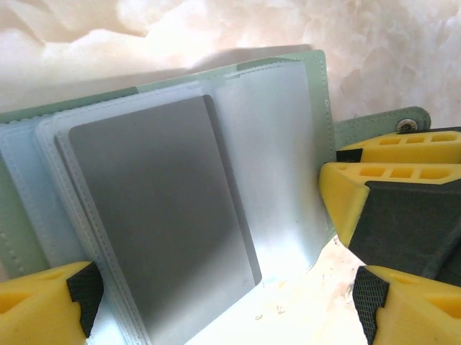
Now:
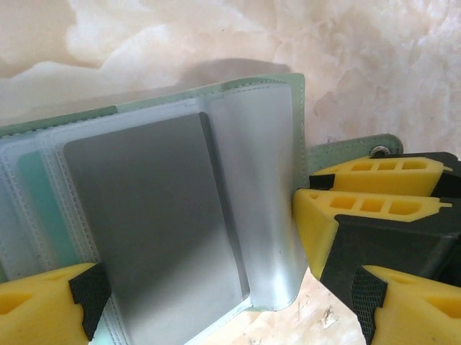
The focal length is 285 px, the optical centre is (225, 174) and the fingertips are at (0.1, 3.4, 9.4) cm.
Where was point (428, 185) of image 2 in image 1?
[458, 154]
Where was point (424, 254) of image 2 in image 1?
[456, 211]
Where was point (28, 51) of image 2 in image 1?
[85, 18]
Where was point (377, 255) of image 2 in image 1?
[407, 218]
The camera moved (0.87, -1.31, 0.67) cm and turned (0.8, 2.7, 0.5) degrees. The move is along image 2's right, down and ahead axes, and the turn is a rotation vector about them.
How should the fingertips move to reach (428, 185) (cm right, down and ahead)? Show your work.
In image 1: (458, 154)
Lens distortion: small
Corrected for the turn = (458, 154) rotated by (-0.8, -2.7, -0.5) degrees = (436, 157)
Disparity in y = 157 − 185 = -28 px
Pixels from centre = 157 − 174 = -17 px
Depth = (focal length × move down − pixels from centre × move ahead) / disparity = (285 × (-1.31) − (-17) × 0.67) / (-28) = (-373.35 − (-11.39)) / (-28) = -361.96 / (-28) = 12.9 cm
Right of the camera ≈ 9.4 cm
Down from the camera ≈ 0.5 cm
Offset = (right, down, depth) − fingertips = (9.4, 0.5, 12.9) − (0.1, 3.4, 9.4) = (9.3, -2.9, 3.5) cm
Would closing now pinch that exact spot? no
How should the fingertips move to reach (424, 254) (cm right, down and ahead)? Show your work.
In image 1: (456, 211)
Lens distortion: small
Corrected for the turn = (456, 211) rotated by (-0.8, -2.7, -0.5) degrees = (435, 212)
Disparity in y = 212 − 254 = -42 px
Pixels from centre = 212 − 174 = 38 px
Depth = (focal length × move down − pixels from centre × move ahead) / disparity = (285 × (-1.31) − 38 × 0.67) / (-42) = (-373.35 − 25.46) / (-42) = -398.81 / (-42) = 9.5 cm
Right of the camera = (x − centre x) × depth / focal length = (424 − 225) × 9.5 / 285 = 6.6 cm
Down from the camera = (y − centre y) × depth / focal length = (254 − 174) × 9.5 / 285 = 2.7 cm
Offset = (right, down, depth) − fingertips = (6.6, 2.7, 9.5) − (0.1, 3.4, 9.4) = (6.5, -0.7, 0.1) cm
Would closing now pinch that exact spot? no
